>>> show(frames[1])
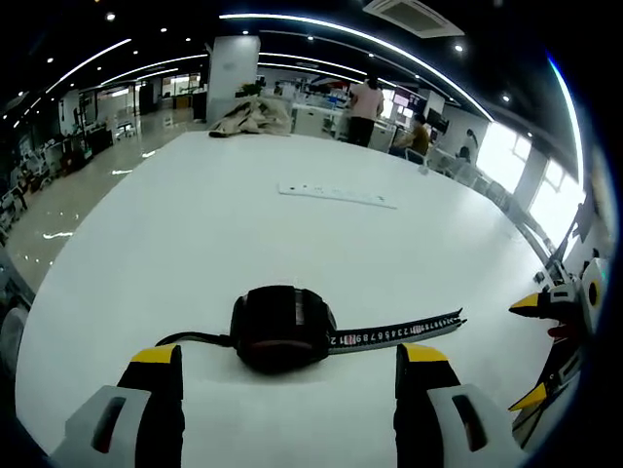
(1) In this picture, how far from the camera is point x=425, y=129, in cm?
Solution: 221.7
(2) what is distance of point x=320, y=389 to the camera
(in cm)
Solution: 16.9
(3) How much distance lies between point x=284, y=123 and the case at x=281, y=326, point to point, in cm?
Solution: 95.0
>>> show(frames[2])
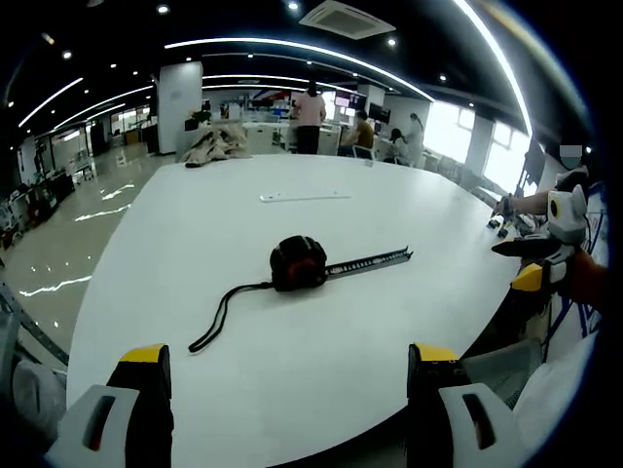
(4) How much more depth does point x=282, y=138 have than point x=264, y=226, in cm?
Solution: 258.4
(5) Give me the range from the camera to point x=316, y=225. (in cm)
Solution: 50.9
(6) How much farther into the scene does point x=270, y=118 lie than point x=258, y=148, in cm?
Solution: 162.6
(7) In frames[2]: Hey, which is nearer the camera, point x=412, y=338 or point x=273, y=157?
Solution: point x=412, y=338
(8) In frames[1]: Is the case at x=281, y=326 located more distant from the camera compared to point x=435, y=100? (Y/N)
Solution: N
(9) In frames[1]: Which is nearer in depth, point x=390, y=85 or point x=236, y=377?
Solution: point x=236, y=377
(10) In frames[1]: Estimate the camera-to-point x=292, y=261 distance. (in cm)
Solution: 29.1
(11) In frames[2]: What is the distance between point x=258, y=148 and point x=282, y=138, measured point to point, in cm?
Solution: 49.6
